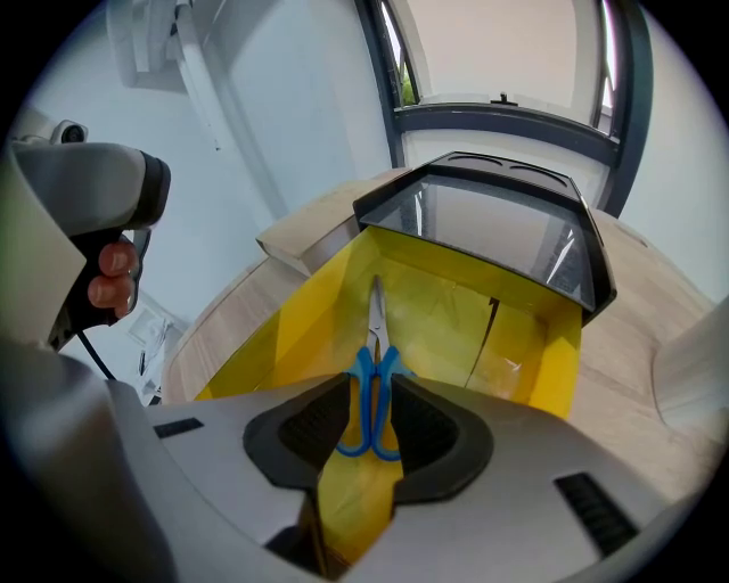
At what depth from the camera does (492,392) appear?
0.312 feet

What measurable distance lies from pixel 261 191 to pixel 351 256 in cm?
108.5

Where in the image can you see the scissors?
[373,393]

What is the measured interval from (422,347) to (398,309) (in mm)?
42

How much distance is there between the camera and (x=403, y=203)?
16.8cm

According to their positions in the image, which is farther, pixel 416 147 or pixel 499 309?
pixel 416 147

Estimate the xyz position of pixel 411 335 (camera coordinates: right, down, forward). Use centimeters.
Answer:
(3.8, 3.9, 13.9)

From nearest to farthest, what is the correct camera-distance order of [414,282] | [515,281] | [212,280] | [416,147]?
[515,281], [414,282], [416,147], [212,280]

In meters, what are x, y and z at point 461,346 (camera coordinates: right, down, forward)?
(0.075, 0.045, 0.122)

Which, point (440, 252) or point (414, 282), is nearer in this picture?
point (440, 252)

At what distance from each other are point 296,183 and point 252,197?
28.4 cm

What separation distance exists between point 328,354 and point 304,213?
22.4 cm

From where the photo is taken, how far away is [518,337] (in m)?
0.111

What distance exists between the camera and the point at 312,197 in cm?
87.5

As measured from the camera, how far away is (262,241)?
24.1cm

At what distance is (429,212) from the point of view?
0.147 metres

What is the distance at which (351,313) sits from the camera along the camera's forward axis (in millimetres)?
166

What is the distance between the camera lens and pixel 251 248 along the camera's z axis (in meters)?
1.269
